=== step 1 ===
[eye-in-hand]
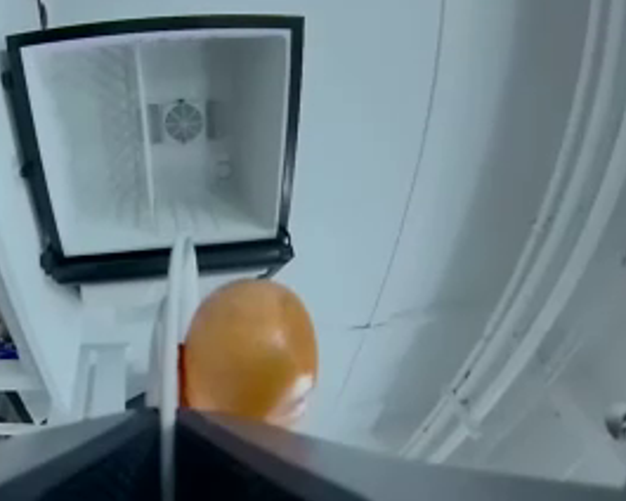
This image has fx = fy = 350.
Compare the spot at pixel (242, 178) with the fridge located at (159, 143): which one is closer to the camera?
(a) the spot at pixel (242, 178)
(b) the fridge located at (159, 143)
b
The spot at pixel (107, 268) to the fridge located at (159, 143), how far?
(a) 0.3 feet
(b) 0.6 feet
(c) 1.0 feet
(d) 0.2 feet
c
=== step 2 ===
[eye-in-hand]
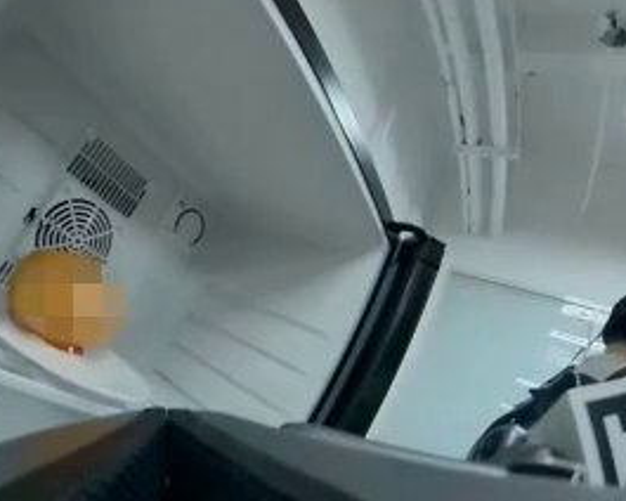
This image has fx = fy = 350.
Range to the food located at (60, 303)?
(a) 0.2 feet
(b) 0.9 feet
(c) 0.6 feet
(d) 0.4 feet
c
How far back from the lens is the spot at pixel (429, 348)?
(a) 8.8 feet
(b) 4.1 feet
a
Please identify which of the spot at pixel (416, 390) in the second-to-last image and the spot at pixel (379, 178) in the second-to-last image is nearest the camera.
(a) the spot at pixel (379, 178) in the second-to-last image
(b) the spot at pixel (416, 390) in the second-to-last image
a
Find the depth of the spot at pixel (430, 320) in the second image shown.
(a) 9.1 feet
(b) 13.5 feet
a
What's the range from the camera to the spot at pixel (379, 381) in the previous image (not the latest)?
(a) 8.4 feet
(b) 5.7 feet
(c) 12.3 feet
a
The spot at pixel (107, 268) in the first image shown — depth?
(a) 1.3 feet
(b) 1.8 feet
b
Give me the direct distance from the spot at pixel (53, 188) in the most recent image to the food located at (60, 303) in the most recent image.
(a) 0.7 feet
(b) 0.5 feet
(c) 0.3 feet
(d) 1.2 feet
b
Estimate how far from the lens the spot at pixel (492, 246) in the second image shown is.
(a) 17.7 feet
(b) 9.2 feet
b
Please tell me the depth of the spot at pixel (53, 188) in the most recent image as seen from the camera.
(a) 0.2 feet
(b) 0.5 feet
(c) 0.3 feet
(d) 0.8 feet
d
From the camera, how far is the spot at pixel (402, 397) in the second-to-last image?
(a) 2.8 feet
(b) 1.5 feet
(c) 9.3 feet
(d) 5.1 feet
c
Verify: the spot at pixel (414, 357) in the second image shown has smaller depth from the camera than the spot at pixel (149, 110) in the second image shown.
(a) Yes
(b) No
b
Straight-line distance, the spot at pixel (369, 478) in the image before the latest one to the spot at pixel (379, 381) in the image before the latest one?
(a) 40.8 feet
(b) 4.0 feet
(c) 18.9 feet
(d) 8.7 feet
d
